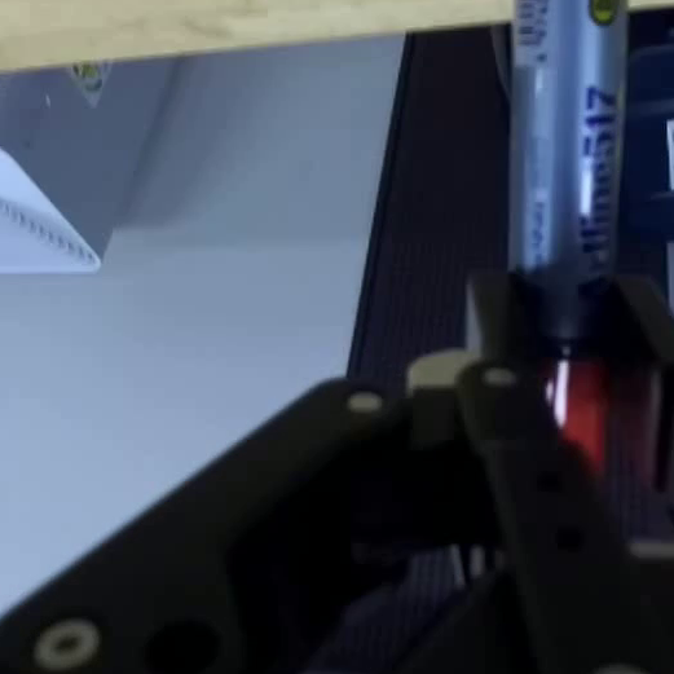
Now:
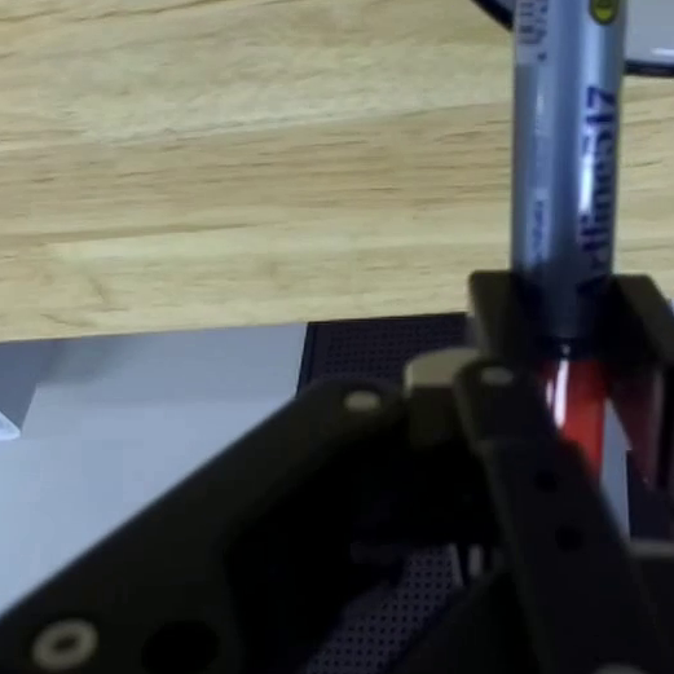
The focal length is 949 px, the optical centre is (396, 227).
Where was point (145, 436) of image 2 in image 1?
[221, 273]
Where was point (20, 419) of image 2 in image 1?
[103, 248]
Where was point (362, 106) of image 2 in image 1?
out of view
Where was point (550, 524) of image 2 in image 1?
on the gripper
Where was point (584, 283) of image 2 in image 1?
on the gripper
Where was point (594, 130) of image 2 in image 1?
moved
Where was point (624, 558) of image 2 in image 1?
on the gripper
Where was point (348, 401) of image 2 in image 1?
on the gripper
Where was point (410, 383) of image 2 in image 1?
on the gripper
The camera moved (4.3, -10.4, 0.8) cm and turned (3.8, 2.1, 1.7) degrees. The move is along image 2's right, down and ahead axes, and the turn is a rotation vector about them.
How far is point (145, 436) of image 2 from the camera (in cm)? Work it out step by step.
In image 1: (221, 273)
Lens distortion: small
Corrected for the turn = (221, 273) rotated by (-3.8, -2.1, -1.7) degrees = (186, 343)
Shift in y = 343 - 436 = -93 px
Pixels from centre = 343 - 227 = 116 px
Depth = (focal length * move down - pixels from centre * move ahead) / shift = (949 * (-10.4) - 116 * 0.8) / (-93) = (-9869.6 - 92.8) / (-93) = -9962.4 / (-93) = 107.1 cm
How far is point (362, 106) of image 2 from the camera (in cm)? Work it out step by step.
In image 1: out of view, so can't triangulate
Depth by eye ~ 31.2 cm
